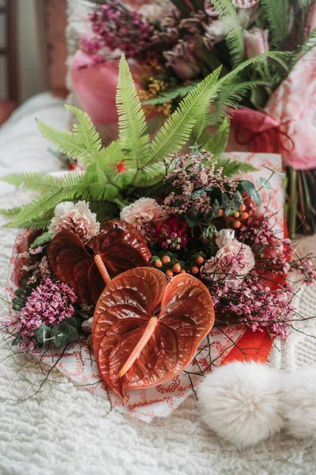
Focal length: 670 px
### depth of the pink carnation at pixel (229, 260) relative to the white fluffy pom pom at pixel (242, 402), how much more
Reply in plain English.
The pink carnation at pixel (229, 260) is 105 mm farther back.

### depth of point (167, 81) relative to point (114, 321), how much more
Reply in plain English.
Point (167, 81) is 272 mm farther back.

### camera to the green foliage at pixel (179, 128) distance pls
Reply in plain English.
Its depth is about 783 mm.

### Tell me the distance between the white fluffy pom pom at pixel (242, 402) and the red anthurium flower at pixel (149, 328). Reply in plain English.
It's about 125 mm.

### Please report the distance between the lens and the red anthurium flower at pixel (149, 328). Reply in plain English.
Estimated at 711 mm.

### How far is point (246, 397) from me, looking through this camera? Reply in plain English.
The camera is 658 mm from point (246, 397).

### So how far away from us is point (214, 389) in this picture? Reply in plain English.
The camera is 672 mm from point (214, 389).

